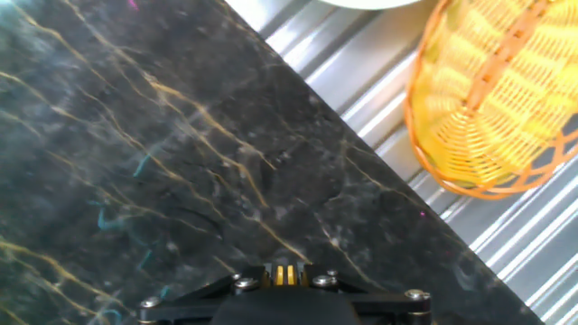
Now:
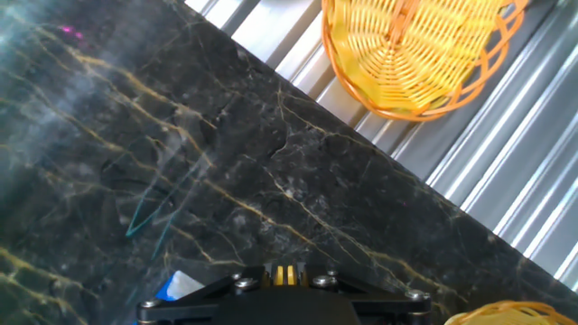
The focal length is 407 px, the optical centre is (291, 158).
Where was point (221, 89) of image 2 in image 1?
[287, 132]
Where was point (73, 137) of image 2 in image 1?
[136, 162]
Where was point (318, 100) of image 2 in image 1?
[380, 155]
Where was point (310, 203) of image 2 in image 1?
[353, 254]
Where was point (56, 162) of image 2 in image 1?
[115, 183]
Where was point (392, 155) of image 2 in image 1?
[443, 218]
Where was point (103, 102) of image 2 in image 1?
[171, 132]
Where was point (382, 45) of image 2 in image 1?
[457, 109]
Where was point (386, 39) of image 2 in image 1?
[463, 104]
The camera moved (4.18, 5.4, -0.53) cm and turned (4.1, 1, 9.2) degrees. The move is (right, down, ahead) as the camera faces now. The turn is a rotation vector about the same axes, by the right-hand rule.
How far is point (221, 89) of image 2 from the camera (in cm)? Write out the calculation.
Same point in image 1: (287, 132)
Lens distortion: small
Without the rotation = (287, 132) rotated by (-4.1, -1, -9.2) degrees = (278, 163)
Disparity in y = 163 - 89 = 74 px
Pixels from centre = 163 - 158 = 5 px
Depth = (focal length · move down - pixels from centre · move ahead) / disparity = (407 · 5.4 - 5 · (-0.53)) / 74 = (2197.8 - (-2.65)) / 74 = 2200.45 / 74 = 29.7 cm
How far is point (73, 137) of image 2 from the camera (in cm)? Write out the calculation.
Same point in image 1: (136, 162)
Lens distortion: small
Without the rotation = (136, 162) rotated by (-4.1, -1, -9.2) degrees = (132, 217)
Disparity in y = 217 - 137 = 80 px
Pixels from centre = 217 - 158 = 59 px
Depth = (focal length · move down - pixels from centre · move ahead) / disparity = (407 · 5.4 - 59 · (-0.53)) / 80 = (2197.8 - (-31.27)) / 80 = 2229.07 / 80 = 27.9 cm
